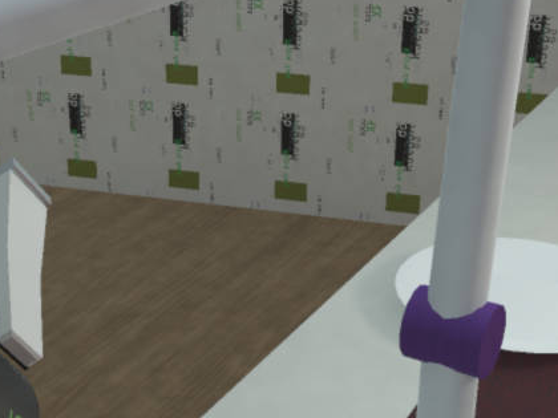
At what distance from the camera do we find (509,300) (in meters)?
1.217

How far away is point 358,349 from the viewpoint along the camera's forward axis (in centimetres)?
112.9

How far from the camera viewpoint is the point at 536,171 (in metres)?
1.559

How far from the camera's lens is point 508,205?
4.779ft

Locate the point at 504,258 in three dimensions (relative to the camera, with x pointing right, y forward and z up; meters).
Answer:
(0.251, 1.292, -0.055)

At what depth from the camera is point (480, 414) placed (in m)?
1.031

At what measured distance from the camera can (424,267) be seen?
1257mm

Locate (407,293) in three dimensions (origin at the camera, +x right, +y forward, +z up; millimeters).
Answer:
(132, 1194, -88)

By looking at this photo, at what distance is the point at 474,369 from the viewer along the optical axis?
0.809 m

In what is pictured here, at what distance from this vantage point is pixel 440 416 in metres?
0.844

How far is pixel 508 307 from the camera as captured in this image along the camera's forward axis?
1.204 meters

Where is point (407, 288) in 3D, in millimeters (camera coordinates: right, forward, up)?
(134, 1207, -83)
